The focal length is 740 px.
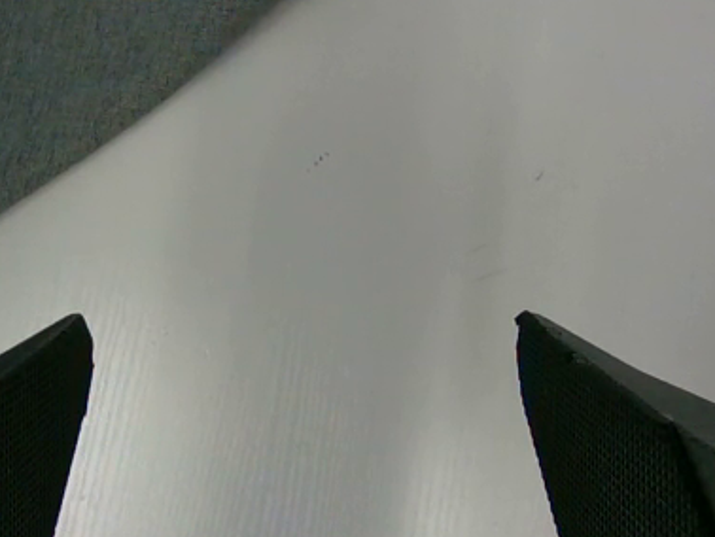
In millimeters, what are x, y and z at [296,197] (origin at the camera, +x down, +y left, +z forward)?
(-35, 30, 358)

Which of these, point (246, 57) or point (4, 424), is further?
point (246, 57)

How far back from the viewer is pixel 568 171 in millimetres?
359

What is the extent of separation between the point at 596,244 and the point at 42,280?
0.267 metres

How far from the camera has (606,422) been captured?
0.354 feet

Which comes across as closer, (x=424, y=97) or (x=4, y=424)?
(x=4, y=424)

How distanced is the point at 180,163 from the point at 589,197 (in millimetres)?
198

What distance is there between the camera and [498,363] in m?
0.350

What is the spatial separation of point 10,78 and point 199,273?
143mm

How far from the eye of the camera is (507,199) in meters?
0.357

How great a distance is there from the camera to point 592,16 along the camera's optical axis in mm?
366

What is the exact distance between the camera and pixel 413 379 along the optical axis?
13.74 inches

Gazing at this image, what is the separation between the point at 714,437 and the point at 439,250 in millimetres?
267

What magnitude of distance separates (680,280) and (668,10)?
0.134 meters

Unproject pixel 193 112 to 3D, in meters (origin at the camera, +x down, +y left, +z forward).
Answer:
(-0.078, 0.082, 0.362)

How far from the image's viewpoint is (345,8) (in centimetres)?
36.7

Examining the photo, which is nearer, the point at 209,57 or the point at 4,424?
the point at 4,424

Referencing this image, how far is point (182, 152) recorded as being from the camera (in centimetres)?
36.0

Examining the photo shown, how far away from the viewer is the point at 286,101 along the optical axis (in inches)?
14.27

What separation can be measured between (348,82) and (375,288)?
103mm

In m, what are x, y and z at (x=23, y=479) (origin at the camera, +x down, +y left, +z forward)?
(0.032, 0.051, 0.111)
